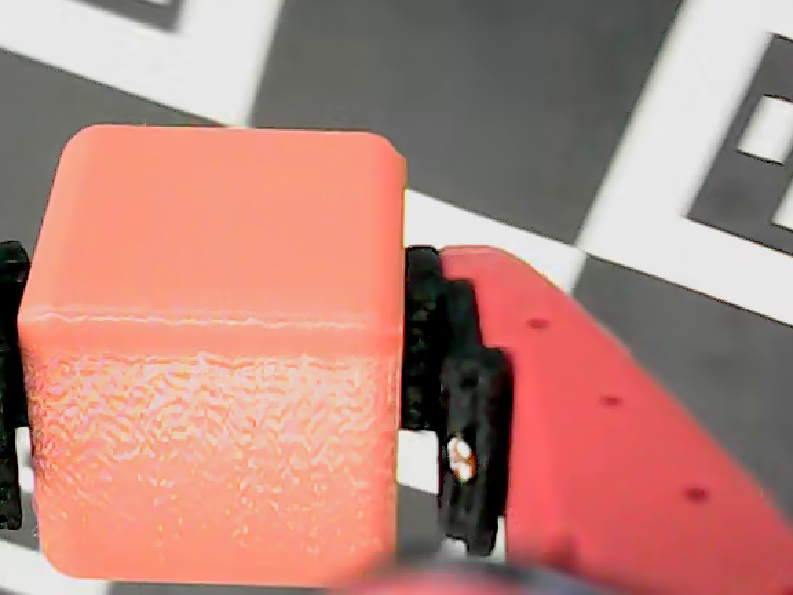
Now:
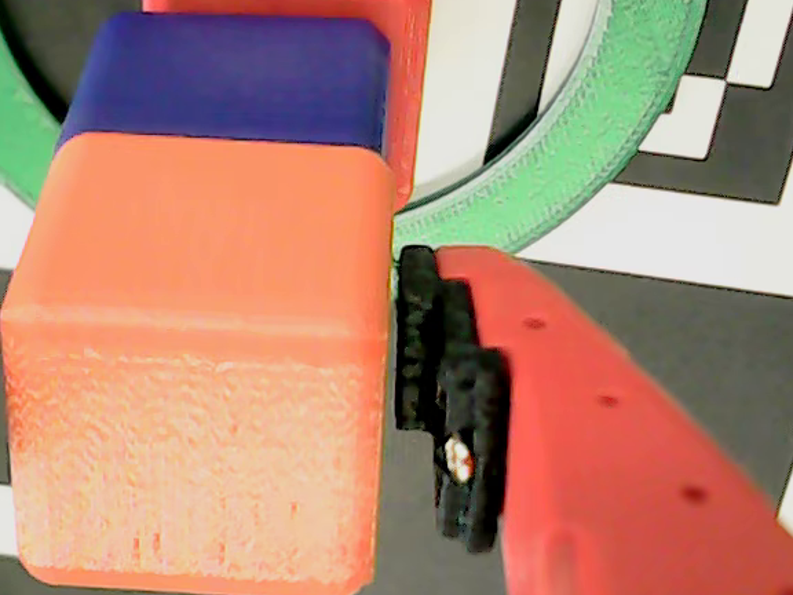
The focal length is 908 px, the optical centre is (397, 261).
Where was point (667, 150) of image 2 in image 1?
out of view
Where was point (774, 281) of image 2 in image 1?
out of view
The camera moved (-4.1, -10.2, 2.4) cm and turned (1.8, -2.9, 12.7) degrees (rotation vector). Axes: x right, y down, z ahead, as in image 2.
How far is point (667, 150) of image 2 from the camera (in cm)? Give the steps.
Same point in image 1: out of view, so can't triangulate
Depth by eye ≈ 11.1 cm
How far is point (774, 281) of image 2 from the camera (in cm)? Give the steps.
Same point in image 1: out of view, so can't triangulate
Depth by eye ≈ 11.8 cm
